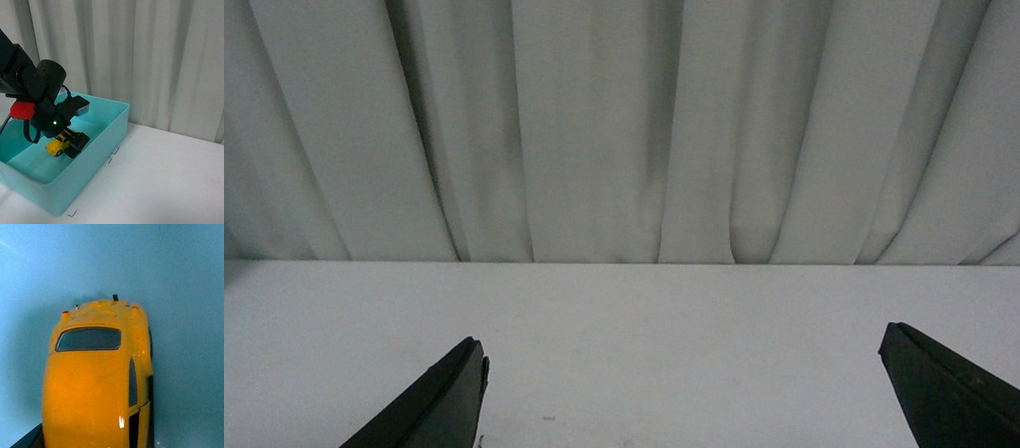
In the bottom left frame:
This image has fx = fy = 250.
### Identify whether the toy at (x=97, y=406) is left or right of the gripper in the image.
It's left for the toy at (x=97, y=406).

